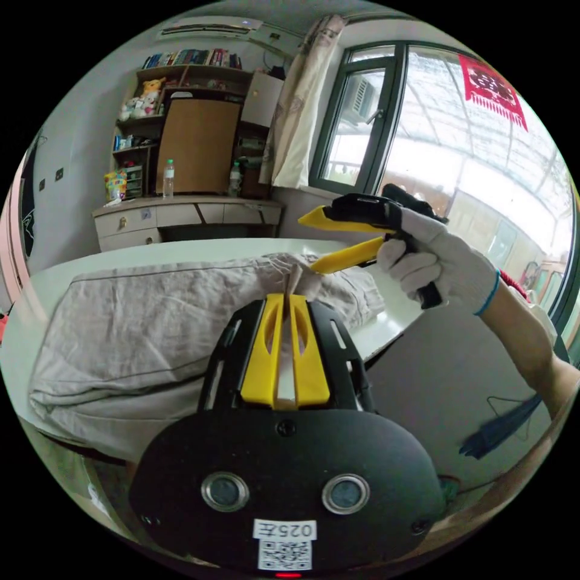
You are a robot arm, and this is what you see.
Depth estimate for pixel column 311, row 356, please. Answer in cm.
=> 7.7 centimeters
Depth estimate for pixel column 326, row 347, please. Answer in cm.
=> 8.0 centimeters
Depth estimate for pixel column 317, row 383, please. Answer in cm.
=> 6.5 centimeters
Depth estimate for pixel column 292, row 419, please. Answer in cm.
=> 4.7 centimeters
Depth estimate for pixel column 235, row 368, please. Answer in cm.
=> 6.9 centimeters
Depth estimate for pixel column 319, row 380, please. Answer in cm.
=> 6.6 centimeters
